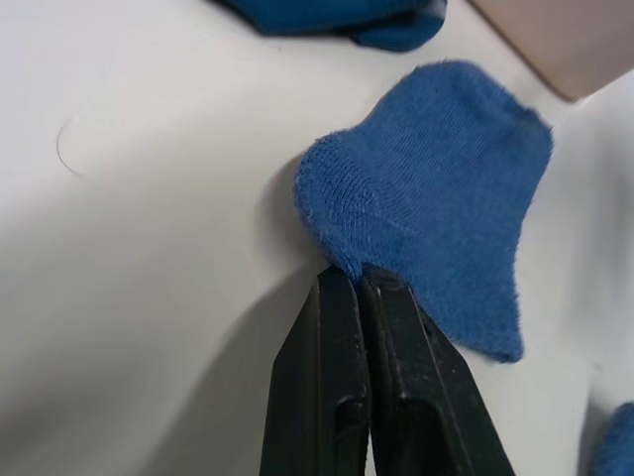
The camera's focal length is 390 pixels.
### Would the point at <354, 128> be more than 29 centimetres from the camera in this shot? Format: JSON
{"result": false}

### Would the point at <17, 278> be more than 4.4 centimetres from the camera in this shot? Format: JSON
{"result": true}

### Would the point at <370, 198> be more than 24 centimetres from the camera in this shot? Format: JSON
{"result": false}

### Would the point at <566, 314> be more than 10 centimetres from the camera in this shot? Format: JSON
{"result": true}

### Would the point at <24, 456> be more than 4.2 centimetres from the camera in this shot? Format: JSON
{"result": true}

### Would the point at <337, 170> be more than 16 centimetres from the camera in this shot? Format: JSON
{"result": false}

